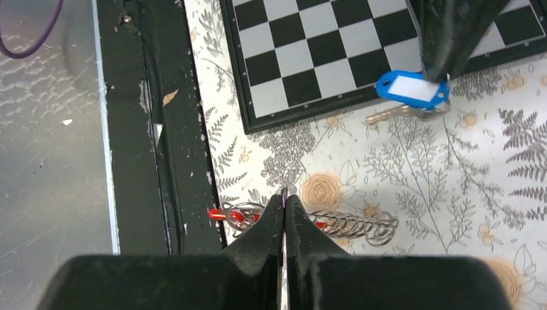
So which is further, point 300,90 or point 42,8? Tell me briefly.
Point 42,8.
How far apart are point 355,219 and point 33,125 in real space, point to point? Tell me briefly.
Looks like 42.7 cm.
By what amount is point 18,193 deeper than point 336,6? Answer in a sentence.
Point 18,193 is 6.5 cm farther back.
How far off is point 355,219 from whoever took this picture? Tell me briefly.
Somewhere near 29.9 cm.
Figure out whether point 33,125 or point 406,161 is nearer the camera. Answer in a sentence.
It looks like point 406,161 is nearer.
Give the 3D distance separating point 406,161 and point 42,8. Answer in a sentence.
I'd say 53.8 cm.
